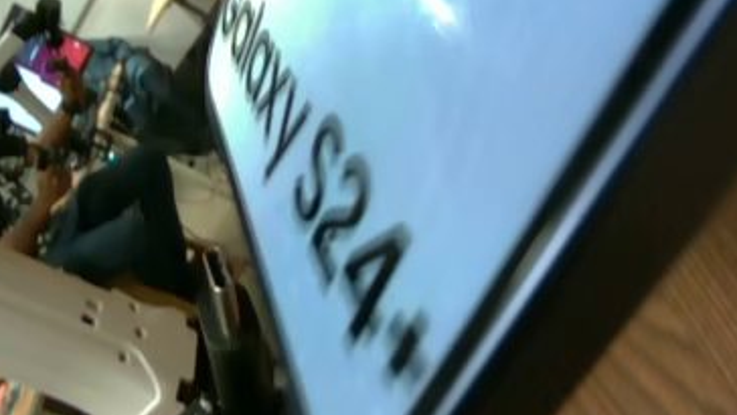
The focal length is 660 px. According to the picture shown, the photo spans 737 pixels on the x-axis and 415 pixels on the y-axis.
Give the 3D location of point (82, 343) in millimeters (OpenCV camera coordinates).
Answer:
(-152, 72, 331)

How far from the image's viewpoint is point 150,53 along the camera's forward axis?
3.774m

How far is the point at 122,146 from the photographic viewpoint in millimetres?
2605

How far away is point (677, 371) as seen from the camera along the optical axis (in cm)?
34.1

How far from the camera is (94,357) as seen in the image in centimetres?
33.6

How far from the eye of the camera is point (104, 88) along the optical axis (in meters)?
3.047

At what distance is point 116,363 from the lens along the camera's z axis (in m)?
0.341

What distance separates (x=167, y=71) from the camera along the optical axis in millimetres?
3738

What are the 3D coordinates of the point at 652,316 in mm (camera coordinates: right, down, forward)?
(144, 56, 364)

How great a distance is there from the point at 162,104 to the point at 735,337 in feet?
11.907

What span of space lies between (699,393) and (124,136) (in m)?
2.754

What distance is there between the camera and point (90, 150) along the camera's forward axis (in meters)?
2.441

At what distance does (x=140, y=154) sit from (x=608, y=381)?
203.5 centimetres

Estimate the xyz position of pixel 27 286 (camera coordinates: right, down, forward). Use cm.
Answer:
(-17.8, 4.2, 32.2)

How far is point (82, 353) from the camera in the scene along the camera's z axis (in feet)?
1.093
